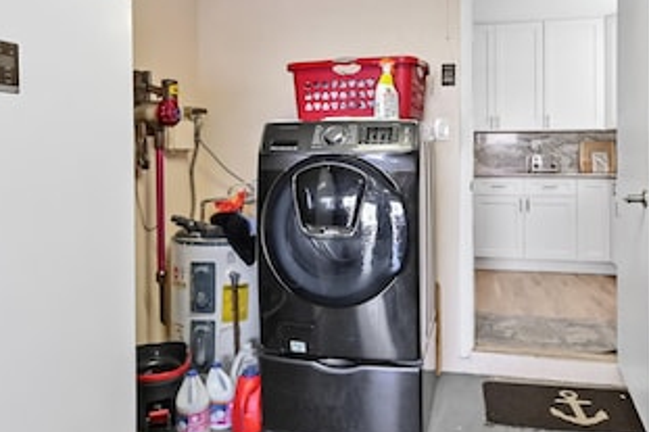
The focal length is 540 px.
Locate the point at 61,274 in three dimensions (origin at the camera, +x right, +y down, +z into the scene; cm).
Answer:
(-55, 12, 120)

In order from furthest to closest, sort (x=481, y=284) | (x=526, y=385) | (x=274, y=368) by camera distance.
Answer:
(x=481, y=284), (x=526, y=385), (x=274, y=368)

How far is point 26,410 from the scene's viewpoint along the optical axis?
113cm

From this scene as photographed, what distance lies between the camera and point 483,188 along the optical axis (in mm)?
4944

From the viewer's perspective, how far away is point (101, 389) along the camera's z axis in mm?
1336

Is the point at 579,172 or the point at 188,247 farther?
the point at 579,172

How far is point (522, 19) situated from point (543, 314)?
9.26 ft

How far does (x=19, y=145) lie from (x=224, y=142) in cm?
190

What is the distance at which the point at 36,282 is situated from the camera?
1.14 m

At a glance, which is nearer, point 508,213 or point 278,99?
point 278,99

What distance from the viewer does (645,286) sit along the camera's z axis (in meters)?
1.90

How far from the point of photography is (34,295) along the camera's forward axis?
1.13 m

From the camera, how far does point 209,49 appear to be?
2952 millimetres

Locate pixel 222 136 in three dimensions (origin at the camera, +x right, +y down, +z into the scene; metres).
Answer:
(-0.54, -0.44, 2.96)

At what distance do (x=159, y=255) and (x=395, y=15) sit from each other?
165cm

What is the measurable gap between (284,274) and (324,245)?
19 cm

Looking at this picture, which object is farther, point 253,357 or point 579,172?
point 579,172

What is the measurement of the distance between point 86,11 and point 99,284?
2.07ft

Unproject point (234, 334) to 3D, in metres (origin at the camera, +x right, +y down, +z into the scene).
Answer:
(-0.38, 0.52, 2.46)

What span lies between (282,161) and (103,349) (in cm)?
96

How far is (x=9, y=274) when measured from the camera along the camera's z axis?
108 cm

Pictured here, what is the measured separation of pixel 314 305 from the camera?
6.74ft

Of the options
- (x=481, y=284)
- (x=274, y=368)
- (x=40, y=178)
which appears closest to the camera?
(x=40, y=178)
